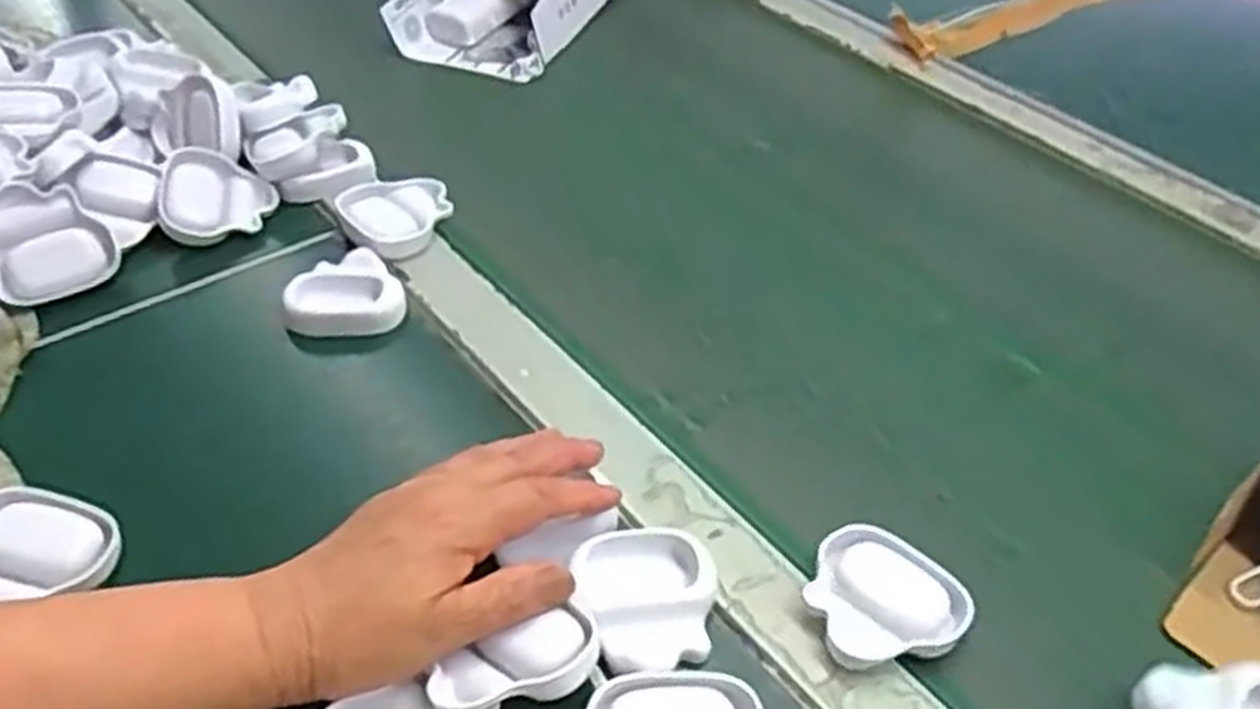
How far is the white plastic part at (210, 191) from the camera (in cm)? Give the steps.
Opposite edges: (156, 198), (280, 198)
True size ~ 7.3 cm
Apparent size = 280 - 156 = 124 px
Focal length ~ 1000 px
Depth = focal length * true size / apparent size = 1000 * 7.3 / 124 = 58.9 cm
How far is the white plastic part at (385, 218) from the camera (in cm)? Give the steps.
Opposite edges: (332, 208), (453, 208)
True size ~ 7.2 cm
Apparent size = 453 - 332 = 121 px
Depth = focal length * true size / apparent size = 1000 * 7.2 / 121 = 59.5 cm
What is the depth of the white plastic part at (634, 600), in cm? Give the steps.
Opposite edges: (574, 597), (715, 597)
True size ~ 5.7 cm
Apparent size = 715 - 574 = 141 px
Depth = focal length * true size / apparent size = 1000 * 5.7 / 141 = 40.4 cm
